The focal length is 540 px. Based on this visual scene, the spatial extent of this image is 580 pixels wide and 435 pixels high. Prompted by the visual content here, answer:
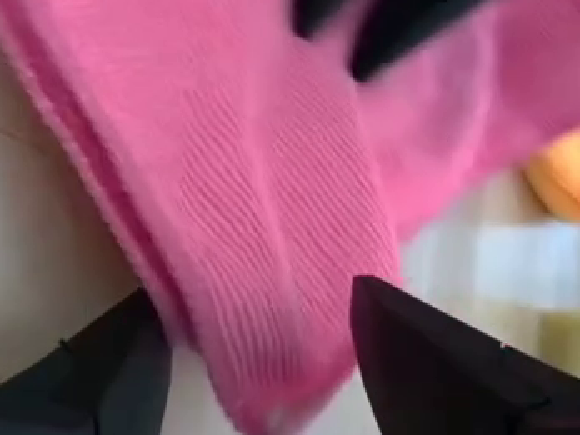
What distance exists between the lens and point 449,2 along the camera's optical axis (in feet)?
0.51

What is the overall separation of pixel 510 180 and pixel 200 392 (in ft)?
0.82

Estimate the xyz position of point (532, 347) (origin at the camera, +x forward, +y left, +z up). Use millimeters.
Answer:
(336, -138, -75)

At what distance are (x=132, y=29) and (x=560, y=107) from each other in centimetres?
19.5

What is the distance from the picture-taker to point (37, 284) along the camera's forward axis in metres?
0.09

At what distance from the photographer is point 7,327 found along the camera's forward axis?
87mm

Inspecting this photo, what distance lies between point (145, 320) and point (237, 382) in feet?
0.10

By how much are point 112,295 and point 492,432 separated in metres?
0.07

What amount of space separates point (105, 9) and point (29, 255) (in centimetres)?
4.7

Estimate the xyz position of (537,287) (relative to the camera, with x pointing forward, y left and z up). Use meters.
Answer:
(0.353, -0.147, -0.042)

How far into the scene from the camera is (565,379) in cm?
7.1

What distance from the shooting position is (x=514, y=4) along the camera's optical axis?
0.22 m

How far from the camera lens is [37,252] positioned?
3.62 inches

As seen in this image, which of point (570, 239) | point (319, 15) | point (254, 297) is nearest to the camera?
point (254, 297)

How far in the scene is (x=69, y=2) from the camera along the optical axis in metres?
0.09

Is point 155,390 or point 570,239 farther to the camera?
point 570,239

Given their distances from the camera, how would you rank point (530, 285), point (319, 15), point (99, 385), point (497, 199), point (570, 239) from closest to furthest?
1. point (99, 385)
2. point (319, 15)
3. point (497, 199)
4. point (530, 285)
5. point (570, 239)

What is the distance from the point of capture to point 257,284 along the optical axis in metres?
0.11

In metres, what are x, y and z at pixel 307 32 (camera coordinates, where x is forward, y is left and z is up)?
(0.139, -0.004, 0.048)

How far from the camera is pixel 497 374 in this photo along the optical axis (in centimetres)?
7.0

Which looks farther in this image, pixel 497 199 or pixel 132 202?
pixel 497 199

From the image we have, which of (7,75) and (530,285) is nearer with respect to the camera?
(7,75)
